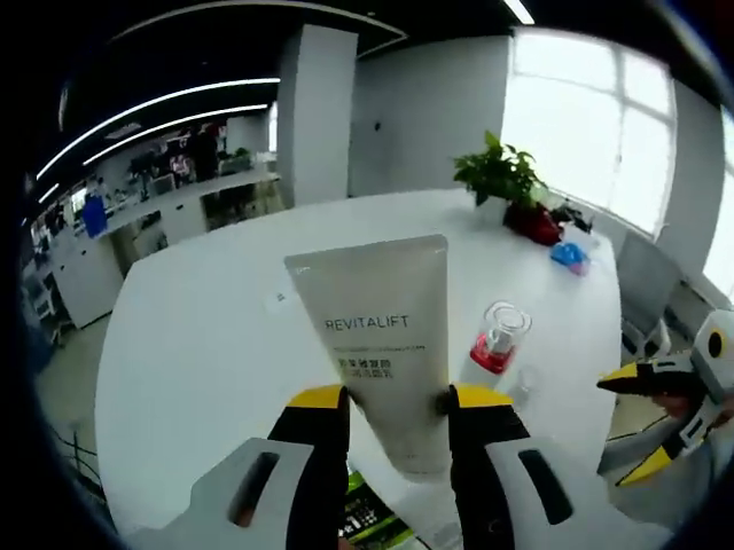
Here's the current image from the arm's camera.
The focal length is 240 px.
Locate the white REVITALIFT tube and estimate the distance from the camera (cm).
(379, 332), 8.8cm
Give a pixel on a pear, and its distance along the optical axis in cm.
pear not found
Tell me how far into the scene the point at (373, 399) sits, measured from the camera. Report lengths in cm.
10.0
